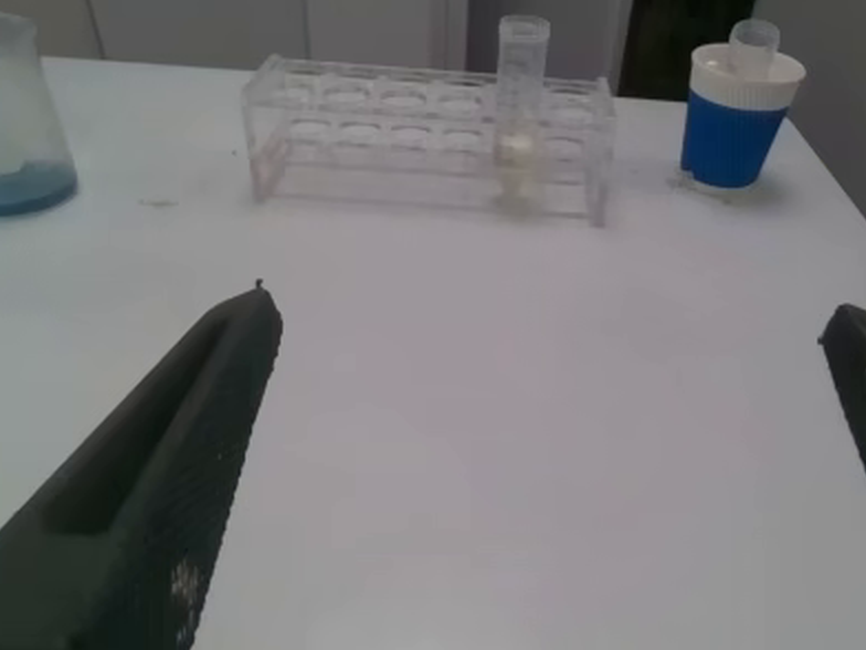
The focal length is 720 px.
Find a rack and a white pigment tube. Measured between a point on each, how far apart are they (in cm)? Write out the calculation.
Rack: pixel (427, 135), depth: about 50.5 cm
White pigment tube: pixel (524, 109), depth: about 46.5 cm
Gap in the image plane: about 6.7 cm
Depth gap = 50.5 - 46.5 = 4.0 cm
Distance = sqrt(gap in the image plane^2 + depth gap^2) = sqrt(6.7^2 + 4.0^2) = 7.8 cm
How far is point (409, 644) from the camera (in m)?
0.26
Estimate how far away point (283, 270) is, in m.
0.42
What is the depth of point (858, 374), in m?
0.11
